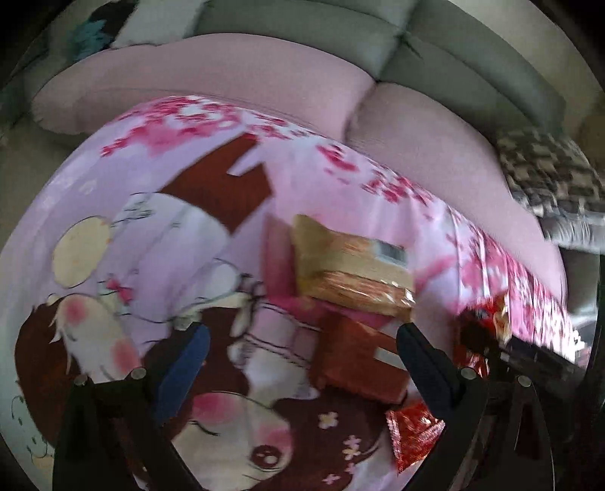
- camera to the red box seen at column 359, row 362 distance pls
- 122 mm
- From the camera, how far is the spot at column 496, row 286?
- 211 mm
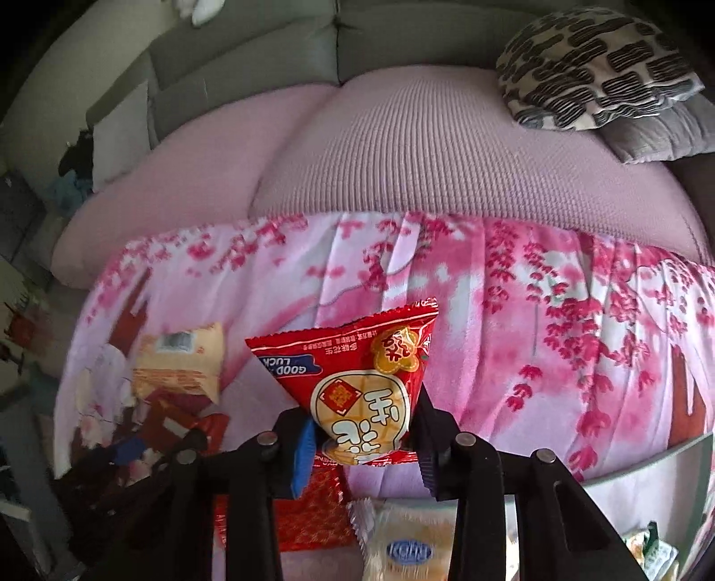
- camera to the bright red snack bag seen at column 358, row 367 distance pls
- 86 mm
- From the camera, how far is the beige packet seen at column 179, row 362?
- 169 mm
